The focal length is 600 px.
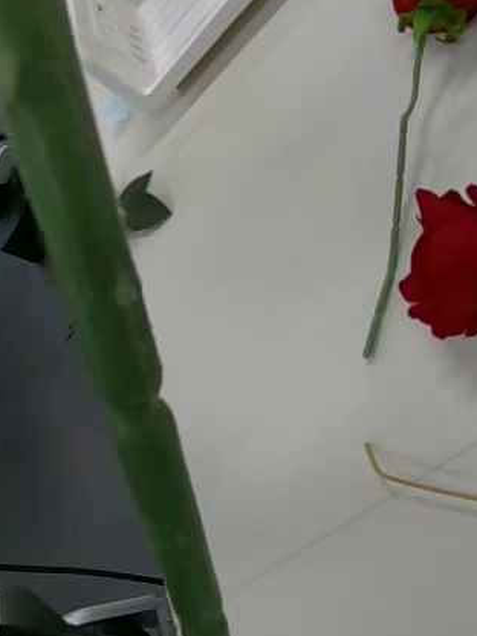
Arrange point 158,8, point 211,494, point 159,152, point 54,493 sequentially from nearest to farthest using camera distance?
point 211,494
point 159,152
point 158,8
point 54,493

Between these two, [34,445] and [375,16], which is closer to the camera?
[375,16]

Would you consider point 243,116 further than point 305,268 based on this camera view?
Yes

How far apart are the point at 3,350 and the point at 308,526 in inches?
93.77

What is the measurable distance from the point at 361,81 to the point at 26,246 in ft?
7.208

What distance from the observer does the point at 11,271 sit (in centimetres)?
273.0

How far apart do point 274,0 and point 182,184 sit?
21.0 centimetres

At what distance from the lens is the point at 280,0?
621 millimetres

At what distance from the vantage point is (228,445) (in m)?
0.489

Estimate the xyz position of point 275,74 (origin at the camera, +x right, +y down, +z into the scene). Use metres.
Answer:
(0.036, -0.237, 0.591)

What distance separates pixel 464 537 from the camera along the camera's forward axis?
0.342m

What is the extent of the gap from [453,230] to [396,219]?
111 millimetres

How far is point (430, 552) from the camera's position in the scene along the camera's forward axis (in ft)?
1.157

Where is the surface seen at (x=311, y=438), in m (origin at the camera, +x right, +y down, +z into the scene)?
(0.052, 0.086, 0.434)

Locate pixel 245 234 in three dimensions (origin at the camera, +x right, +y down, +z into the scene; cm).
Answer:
(0.6, -7.6, 55.1)

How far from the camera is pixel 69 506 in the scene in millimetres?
1878

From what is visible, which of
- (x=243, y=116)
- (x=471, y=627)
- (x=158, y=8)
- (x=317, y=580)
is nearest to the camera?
(x=471, y=627)

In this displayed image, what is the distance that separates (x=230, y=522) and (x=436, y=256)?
0.853ft

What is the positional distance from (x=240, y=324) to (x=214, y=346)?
34 millimetres

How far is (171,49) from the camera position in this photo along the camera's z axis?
28.71 inches

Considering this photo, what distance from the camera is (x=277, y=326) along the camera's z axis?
48.9 centimetres

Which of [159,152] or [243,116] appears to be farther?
[159,152]

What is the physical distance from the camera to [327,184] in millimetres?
498
